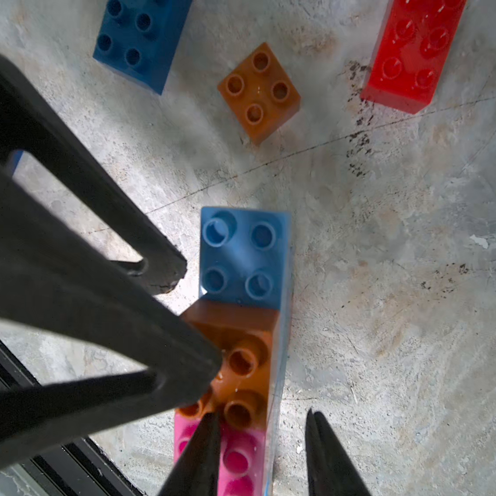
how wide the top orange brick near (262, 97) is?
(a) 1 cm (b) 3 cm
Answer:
(b)
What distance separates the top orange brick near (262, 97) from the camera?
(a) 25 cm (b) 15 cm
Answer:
(b)
